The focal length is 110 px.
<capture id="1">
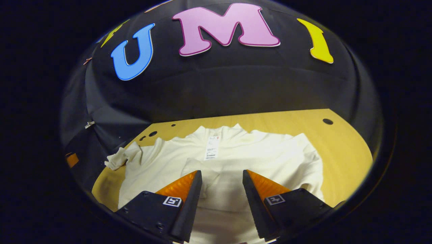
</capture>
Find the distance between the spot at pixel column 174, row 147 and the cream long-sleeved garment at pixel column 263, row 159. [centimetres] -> 27.5
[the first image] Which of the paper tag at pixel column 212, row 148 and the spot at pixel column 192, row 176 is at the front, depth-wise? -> spot at pixel column 192, row 176
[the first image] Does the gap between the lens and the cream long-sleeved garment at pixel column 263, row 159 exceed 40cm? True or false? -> false
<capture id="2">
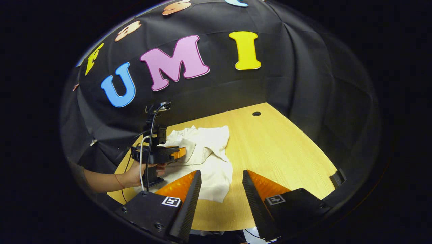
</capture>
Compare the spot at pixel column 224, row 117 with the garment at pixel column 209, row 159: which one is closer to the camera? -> garment at pixel column 209, row 159
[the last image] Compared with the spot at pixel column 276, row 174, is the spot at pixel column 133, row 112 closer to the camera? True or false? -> false
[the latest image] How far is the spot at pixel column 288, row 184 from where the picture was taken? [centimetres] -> 22.2
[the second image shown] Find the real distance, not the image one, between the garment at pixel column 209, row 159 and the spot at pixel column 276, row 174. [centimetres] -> 24.6
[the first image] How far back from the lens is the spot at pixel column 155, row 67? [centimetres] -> 33.4
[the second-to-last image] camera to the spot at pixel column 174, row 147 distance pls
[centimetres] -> 33.9
